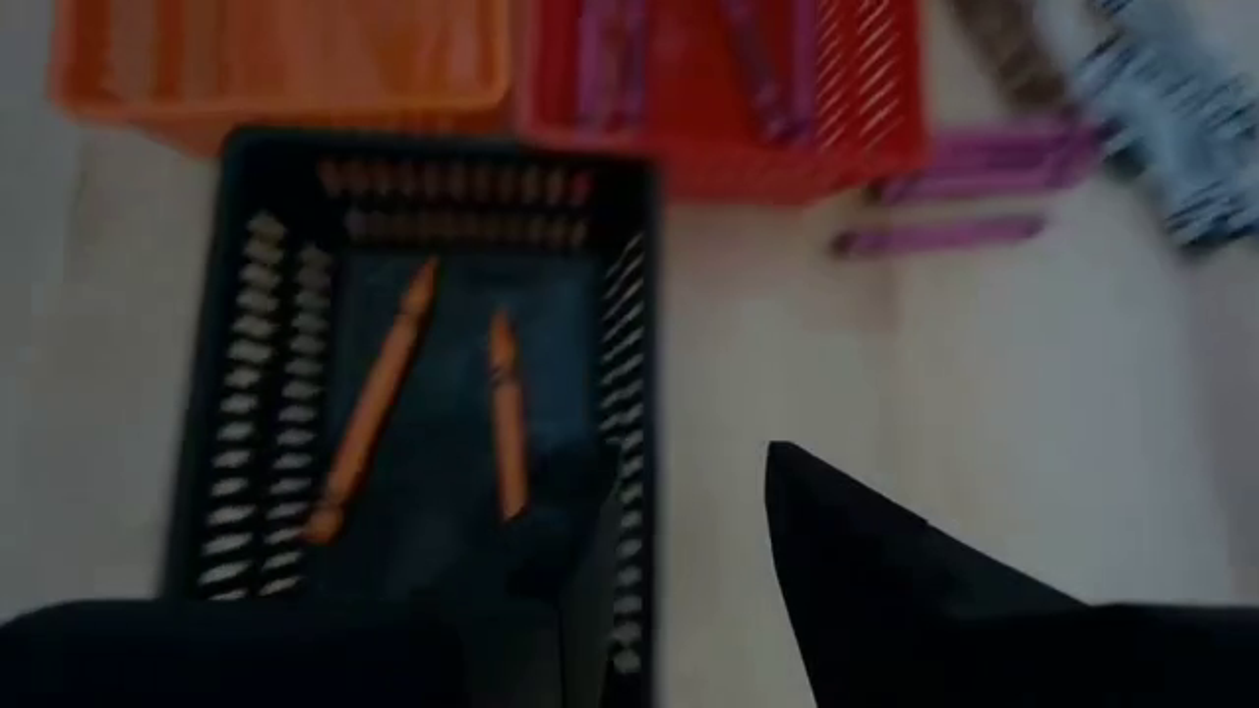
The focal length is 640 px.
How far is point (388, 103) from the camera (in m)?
0.162
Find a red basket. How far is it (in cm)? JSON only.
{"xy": [711, 150], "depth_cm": 16.8}
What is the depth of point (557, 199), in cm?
18.6
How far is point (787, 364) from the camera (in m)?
0.217
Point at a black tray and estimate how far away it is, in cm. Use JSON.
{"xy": [347, 205], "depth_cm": 18.6}
